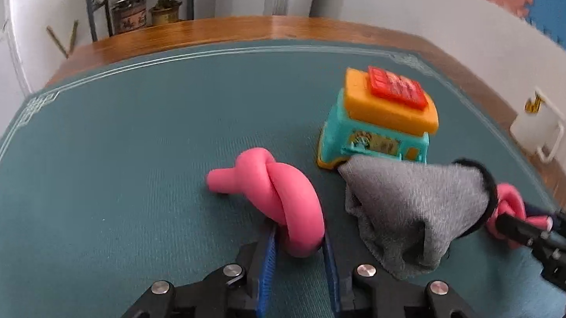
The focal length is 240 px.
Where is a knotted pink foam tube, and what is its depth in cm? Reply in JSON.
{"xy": [277, 189], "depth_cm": 10.0}
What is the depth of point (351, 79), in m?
0.135
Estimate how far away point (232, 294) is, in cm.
6.8
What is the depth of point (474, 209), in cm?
10.4
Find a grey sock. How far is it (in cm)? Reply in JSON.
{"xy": [410, 209], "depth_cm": 9.8}
